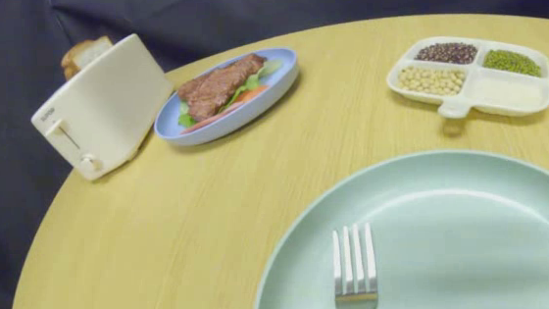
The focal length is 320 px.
Prompt: Can you estimate how far the blue plate at <210, 128> is from the white divided tray at <504, 95>? Use centimetres.
Response: About 28.1 cm.

Prompt: How far back from the lens is the white divided tray at <504, 95>? Use centimetres.
Response: About 22.4 cm.

Prompt: Check whether the surface at <326, 40> lies at a greater depth than the surface at <250, 12>. Write 1 for yes and 0 for no.
Response: 0

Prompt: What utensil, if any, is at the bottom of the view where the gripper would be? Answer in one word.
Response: Fork

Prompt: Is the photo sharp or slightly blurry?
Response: The photo is slightly soft and blurry, though the main objects are still easy to make out.

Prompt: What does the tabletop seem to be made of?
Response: It seems to be made of light wood or a wood-look laminate.

